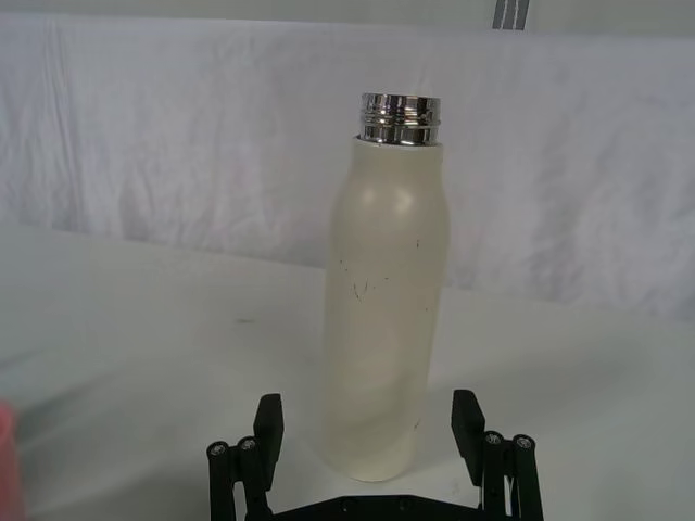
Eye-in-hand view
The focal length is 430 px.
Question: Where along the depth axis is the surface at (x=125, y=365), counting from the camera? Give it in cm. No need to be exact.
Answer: 37

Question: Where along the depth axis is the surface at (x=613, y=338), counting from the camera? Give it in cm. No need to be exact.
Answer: 46

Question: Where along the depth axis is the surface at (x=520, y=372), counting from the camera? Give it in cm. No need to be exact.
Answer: 39

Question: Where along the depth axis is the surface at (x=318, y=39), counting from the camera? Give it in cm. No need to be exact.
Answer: 53

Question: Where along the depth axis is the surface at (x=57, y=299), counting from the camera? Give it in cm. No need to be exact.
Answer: 48

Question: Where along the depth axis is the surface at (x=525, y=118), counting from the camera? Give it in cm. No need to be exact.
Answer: 51

